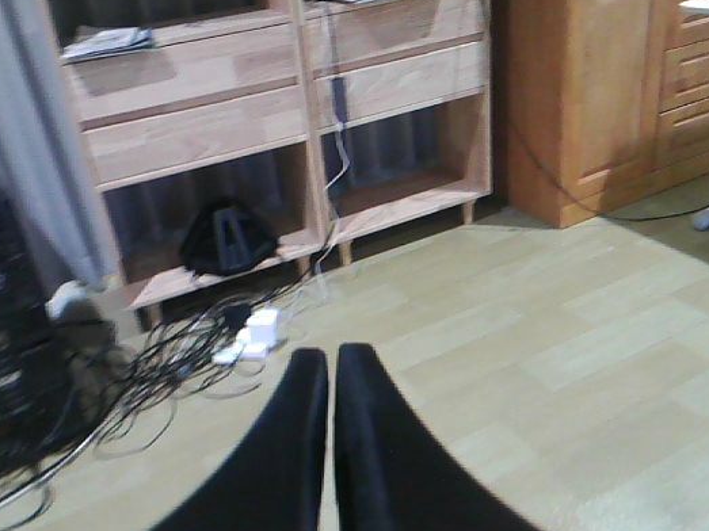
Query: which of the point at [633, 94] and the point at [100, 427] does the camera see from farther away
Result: point at [633, 94]
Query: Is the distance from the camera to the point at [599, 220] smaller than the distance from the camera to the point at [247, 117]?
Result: No.
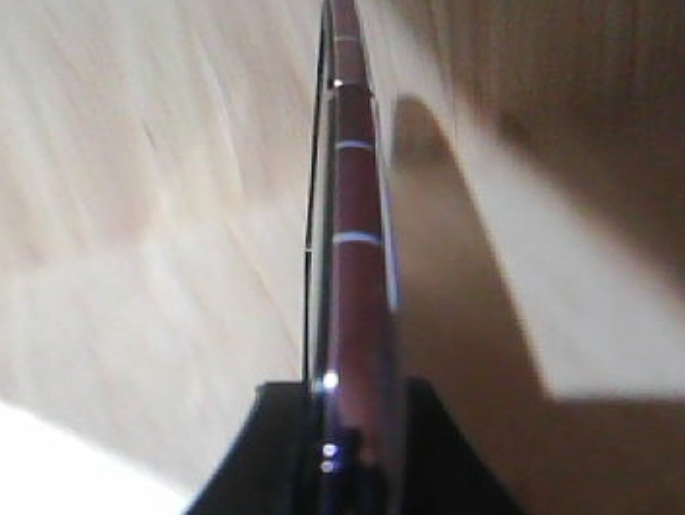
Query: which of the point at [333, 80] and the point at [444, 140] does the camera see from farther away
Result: point at [444, 140]
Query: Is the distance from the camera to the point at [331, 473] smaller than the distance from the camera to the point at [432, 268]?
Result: Yes.
